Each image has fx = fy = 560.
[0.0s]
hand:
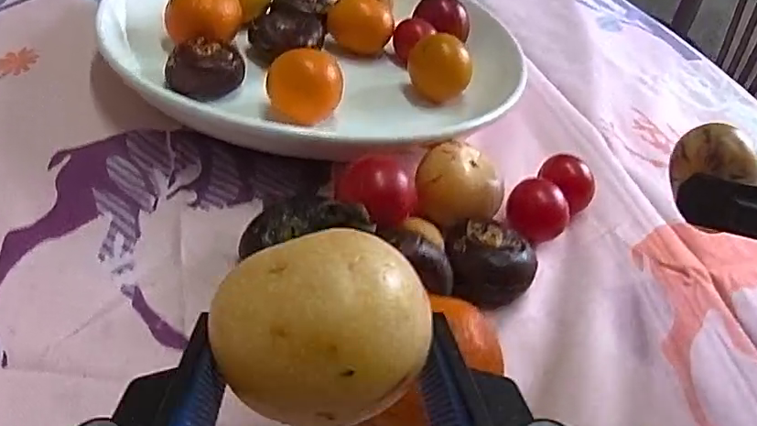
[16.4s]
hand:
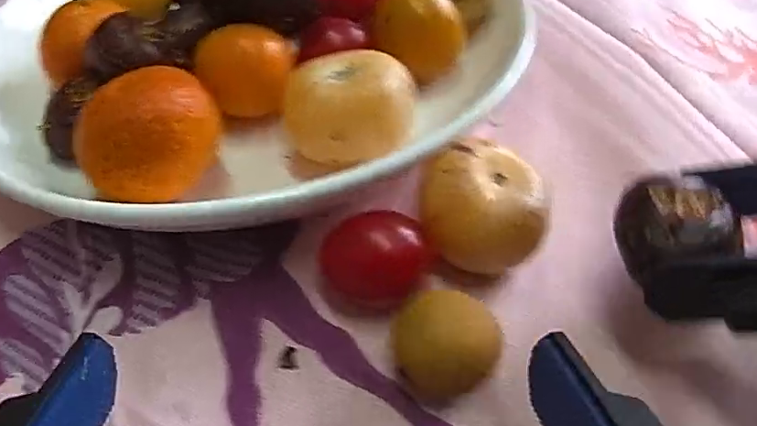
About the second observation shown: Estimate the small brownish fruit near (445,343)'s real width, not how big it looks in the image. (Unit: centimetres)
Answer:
~2.8 cm
